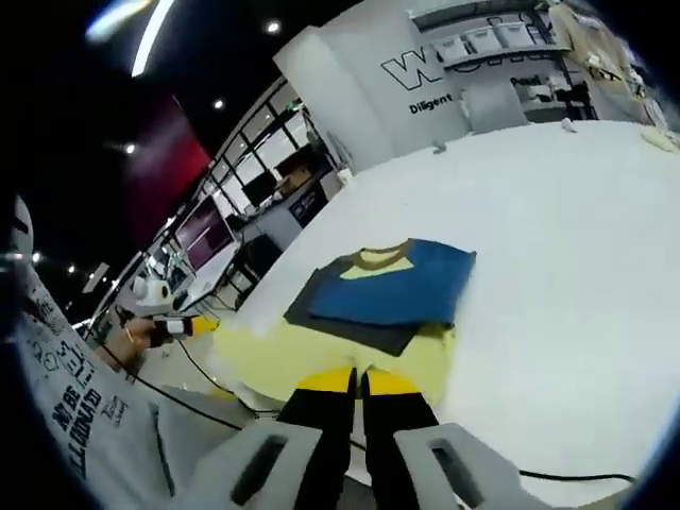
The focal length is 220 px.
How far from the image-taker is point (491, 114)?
1185mm

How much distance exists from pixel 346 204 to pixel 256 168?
435.4 centimetres

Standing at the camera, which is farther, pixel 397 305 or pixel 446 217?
pixel 446 217

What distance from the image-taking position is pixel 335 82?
6.486ft

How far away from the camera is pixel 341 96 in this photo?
6.854 ft

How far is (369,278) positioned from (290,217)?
2.115 m

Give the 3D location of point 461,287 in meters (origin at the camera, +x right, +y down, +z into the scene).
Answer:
(0.154, 0.031, 0.291)

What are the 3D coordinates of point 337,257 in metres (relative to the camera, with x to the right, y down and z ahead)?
(-0.039, -0.020, 0.572)

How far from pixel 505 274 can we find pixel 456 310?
0.301ft

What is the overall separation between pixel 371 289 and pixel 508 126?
1.757m

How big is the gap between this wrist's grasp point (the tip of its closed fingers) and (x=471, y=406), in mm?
148

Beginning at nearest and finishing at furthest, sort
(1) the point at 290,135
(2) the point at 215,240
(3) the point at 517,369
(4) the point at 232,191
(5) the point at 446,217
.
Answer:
1. (3) the point at 517,369
2. (5) the point at 446,217
3. (2) the point at 215,240
4. (1) the point at 290,135
5. (4) the point at 232,191

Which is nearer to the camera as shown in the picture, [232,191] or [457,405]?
[457,405]

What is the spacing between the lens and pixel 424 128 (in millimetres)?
2244

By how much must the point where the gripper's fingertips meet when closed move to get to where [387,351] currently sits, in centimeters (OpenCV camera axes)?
(3.5, 5.9, 15.5)

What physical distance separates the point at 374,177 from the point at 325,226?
1.296 ft

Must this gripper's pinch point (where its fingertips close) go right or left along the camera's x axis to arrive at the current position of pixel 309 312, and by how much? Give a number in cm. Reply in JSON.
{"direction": "left", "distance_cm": 9.7}

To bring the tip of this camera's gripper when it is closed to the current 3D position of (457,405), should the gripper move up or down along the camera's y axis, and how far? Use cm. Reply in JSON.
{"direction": "down", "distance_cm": 9.0}

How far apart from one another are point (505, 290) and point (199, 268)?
1.094 m

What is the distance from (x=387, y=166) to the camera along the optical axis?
42.08 inches

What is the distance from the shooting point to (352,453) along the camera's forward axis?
18.9 centimetres

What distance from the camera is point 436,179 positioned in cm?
63.3

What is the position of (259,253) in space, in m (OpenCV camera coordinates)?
(-1.175, -0.155, 2.669)

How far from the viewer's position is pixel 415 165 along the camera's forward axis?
2.791 feet

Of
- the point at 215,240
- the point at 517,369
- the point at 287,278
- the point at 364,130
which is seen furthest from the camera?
the point at 364,130

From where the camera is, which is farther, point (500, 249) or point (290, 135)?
point (290, 135)

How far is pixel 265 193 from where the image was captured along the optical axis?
2908mm
